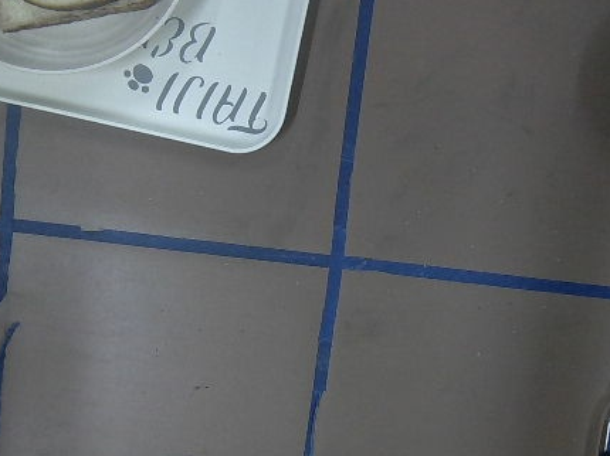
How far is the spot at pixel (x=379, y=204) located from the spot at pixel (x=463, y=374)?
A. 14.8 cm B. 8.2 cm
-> A. 14.8 cm
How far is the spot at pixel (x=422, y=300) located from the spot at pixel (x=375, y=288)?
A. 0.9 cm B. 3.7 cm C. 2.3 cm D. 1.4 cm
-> B. 3.7 cm
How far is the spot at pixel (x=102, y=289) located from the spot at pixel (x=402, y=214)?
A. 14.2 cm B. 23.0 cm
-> B. 23.0 cm
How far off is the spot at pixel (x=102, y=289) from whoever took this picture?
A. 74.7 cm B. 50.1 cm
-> B. 50.1 cm
